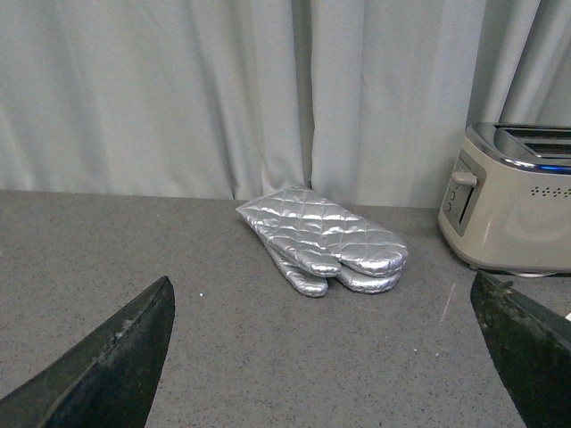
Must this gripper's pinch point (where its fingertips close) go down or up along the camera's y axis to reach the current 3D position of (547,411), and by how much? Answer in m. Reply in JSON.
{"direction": "down", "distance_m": 0.022}

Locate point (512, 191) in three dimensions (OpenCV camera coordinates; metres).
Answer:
(0.293, -0.036, 0.455)

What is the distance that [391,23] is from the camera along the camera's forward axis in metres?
0.526

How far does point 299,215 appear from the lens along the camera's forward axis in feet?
1.972

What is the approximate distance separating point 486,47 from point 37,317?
2.431ft

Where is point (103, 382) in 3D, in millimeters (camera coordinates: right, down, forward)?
(-34, 31, 66)

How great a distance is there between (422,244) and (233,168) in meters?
0.369

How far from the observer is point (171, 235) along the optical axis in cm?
59.6

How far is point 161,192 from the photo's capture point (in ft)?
2.327

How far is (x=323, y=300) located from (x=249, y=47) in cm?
40.1

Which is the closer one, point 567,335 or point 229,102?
point 567,335

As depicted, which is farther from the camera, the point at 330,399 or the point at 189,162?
the point at 189,162

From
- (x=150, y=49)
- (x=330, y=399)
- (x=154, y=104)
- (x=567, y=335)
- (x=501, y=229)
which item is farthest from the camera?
(x=154, y=104)

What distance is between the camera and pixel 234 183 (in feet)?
2.315

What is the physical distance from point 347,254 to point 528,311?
42.6 centimetres

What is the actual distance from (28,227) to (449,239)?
0.705 metres

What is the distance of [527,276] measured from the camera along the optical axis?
0.532 m

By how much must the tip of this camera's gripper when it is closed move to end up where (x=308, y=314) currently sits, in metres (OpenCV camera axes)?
(0.019, 0.104, 0.357)

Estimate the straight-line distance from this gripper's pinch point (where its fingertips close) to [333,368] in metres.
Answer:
0.326

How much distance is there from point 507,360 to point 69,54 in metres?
0.705

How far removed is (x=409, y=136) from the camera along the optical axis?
61.8 centimetres

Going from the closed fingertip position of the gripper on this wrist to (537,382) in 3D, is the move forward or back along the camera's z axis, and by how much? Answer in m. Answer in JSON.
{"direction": "back", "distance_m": 0.025}

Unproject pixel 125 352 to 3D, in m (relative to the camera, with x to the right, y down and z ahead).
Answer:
(-0.033, 0.027, 0.073)

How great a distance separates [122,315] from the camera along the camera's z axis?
3.14 inches

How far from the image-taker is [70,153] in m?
0.669

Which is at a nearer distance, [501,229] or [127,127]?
[501,229]

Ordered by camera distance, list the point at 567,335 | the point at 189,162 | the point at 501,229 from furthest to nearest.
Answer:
the point at 189,162
the point at 501,229
the point at 567,335
